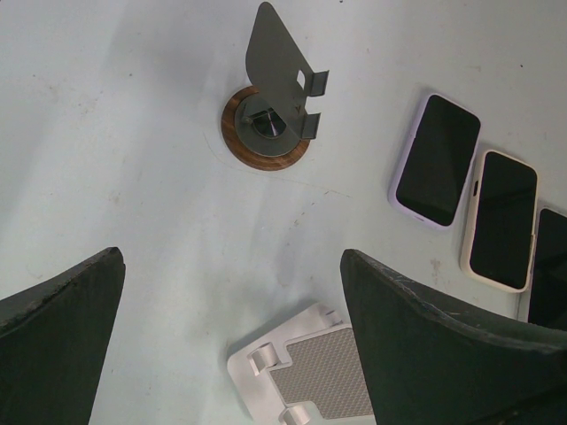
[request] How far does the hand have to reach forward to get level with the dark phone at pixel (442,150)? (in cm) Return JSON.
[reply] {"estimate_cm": 23.4}
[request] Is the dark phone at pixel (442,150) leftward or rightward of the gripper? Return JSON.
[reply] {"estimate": "right"}
